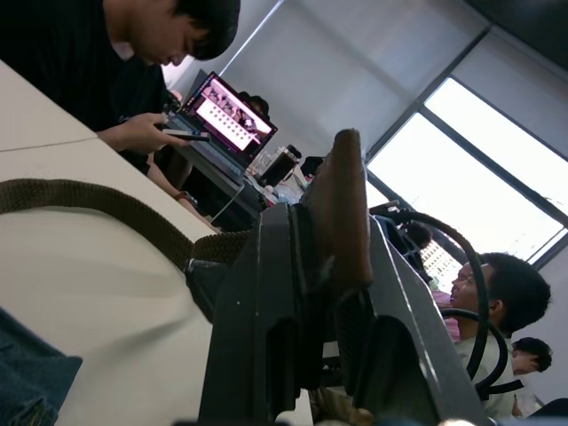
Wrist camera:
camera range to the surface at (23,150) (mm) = 400
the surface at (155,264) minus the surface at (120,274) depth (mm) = 54
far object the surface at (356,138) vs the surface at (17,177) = surface at (17,177)
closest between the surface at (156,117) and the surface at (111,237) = surface at (111,237)
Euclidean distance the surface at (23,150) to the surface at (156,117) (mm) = 424
